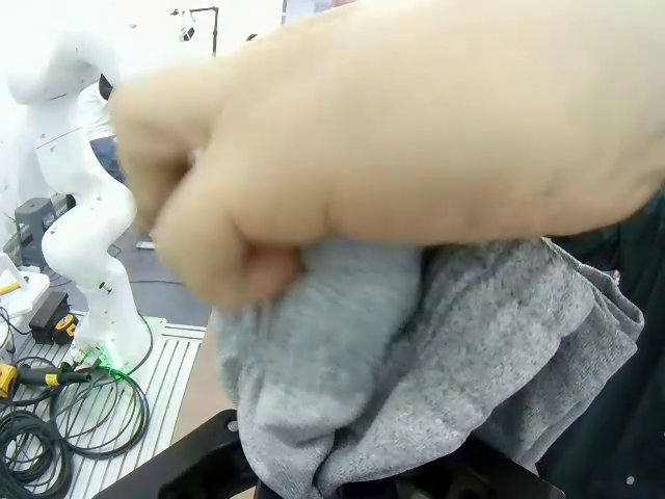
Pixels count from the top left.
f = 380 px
### Is pixel column 161, row 404 further away from the camera than pixel column 47, row 206? True or false?
false

### how far away is pixel column 45, row 243 from pixel column 47, row 206
Tell me briefly.
~219.3 cm

### Tell me the distance from the viewpoint to pixel column 123, row 284. Tell me briefly.
I'd estimate 70.1 cm.

### Distance of pixel column 46, row 333 from the lens? Tell me briefly.
Close to 74.9 cm.

